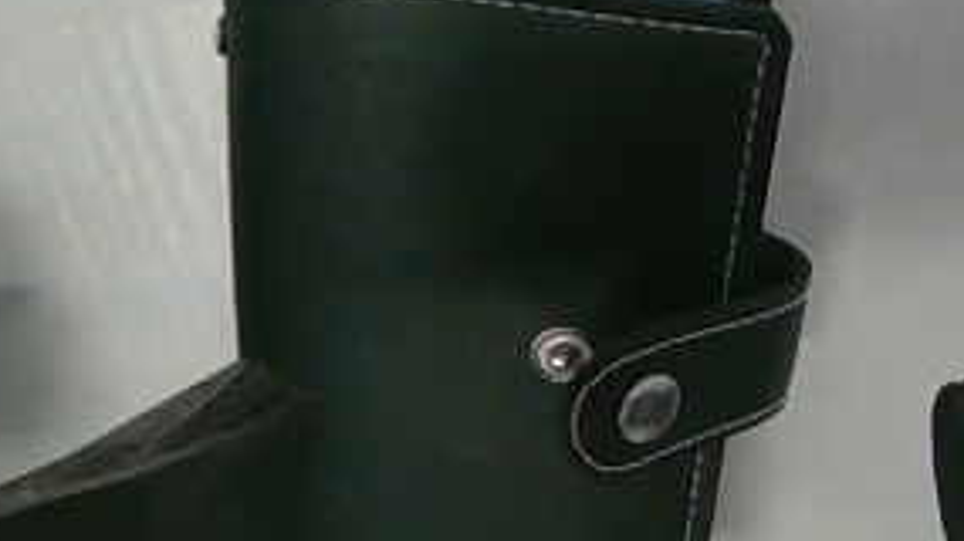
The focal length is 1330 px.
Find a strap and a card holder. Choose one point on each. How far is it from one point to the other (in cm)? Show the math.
Strap: at (698, 377), depth: about 18.1 cm
Card holder: at (502, 133), depth: about 17.7 cm
Difference in the image plane: about 4.2 cm
Depth difference = 18.1 - 17.7 = 0.4 cm
Straight-line distance = sqrt(difference in the image plane^2 + depth difference^2) = sqrt(4.2^2 + 0.4^2) = 4.2 cm
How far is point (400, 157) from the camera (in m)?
0.179
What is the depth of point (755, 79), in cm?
17.2
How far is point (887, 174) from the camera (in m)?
0.197
